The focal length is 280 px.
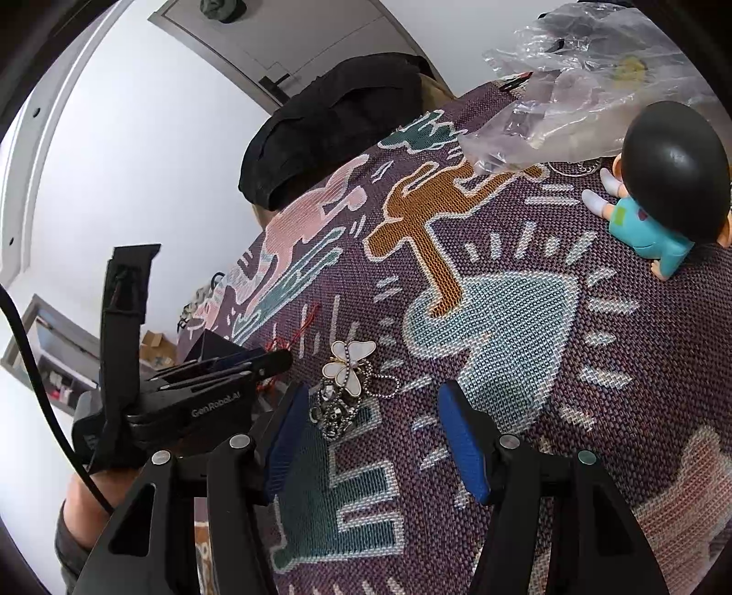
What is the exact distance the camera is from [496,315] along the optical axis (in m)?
0.149

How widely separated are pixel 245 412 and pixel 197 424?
0.107ft

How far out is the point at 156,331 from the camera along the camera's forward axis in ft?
6.649

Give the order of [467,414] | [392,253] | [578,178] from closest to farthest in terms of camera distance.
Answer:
[467,414], [578,178], [392,253]

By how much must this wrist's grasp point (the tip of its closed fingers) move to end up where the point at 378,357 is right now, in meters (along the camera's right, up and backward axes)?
(0.004, 0.008, -0.061)

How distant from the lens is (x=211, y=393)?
0.129m

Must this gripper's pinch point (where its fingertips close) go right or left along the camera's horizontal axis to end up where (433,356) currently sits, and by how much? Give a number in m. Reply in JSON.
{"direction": "right", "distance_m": 0.036}

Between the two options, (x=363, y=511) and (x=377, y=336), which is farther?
(x=377, y=336)

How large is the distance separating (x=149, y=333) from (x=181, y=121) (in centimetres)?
188.5

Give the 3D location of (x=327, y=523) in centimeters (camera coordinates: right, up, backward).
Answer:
(-2.8, -13.4, -14.4)

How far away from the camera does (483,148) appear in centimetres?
17.6

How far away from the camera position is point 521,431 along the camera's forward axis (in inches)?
4.35

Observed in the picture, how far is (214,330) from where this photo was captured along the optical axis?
0.445 meters

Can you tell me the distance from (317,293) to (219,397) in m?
0.164

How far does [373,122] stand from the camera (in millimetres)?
442

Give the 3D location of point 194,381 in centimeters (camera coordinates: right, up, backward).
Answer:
(-10.7, -4.0, -14.4)

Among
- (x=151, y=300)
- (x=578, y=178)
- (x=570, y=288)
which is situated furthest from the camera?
(x=151, y=300)

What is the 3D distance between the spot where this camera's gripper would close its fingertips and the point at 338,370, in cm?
6.0

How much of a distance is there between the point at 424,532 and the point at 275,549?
129 millimetres

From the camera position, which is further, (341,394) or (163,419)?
(341,394)

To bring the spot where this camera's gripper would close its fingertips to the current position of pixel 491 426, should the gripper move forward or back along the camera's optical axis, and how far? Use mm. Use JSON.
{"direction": "back", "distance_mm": 44}

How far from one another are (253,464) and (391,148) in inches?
14.82

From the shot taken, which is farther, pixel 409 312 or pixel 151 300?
pixel 151 300

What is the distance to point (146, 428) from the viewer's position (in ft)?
0.314

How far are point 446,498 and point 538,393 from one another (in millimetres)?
69

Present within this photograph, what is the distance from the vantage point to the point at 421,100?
40.9cm

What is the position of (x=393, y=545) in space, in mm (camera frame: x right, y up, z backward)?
(12, -123, -114)
